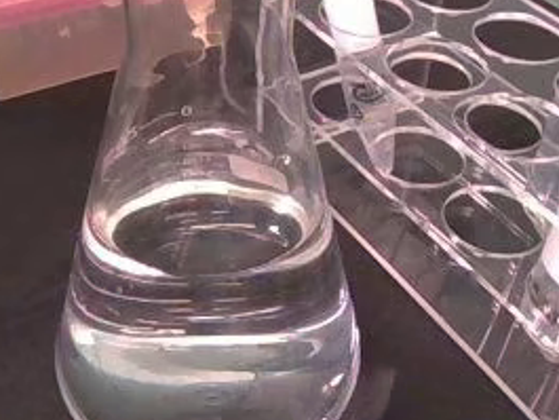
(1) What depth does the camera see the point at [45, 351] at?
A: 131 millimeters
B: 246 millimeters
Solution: B: 246 millimeters
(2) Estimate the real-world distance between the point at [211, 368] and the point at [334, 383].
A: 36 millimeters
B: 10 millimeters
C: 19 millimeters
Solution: A: 36 millimeters
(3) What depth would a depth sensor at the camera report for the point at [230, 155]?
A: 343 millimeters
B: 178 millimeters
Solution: B: 178 millimeters
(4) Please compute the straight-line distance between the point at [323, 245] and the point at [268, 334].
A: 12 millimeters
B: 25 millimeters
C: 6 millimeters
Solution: B: 25 millimeters
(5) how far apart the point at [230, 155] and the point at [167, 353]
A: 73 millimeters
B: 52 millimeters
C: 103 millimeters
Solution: B: 52 millimeters
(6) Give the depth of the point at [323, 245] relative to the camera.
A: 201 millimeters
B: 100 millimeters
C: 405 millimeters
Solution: A: 201 millimeters
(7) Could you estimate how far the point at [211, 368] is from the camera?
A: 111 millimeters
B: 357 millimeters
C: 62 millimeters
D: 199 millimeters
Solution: D: 199 millimeters
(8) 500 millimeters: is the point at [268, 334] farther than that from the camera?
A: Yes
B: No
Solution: B: No
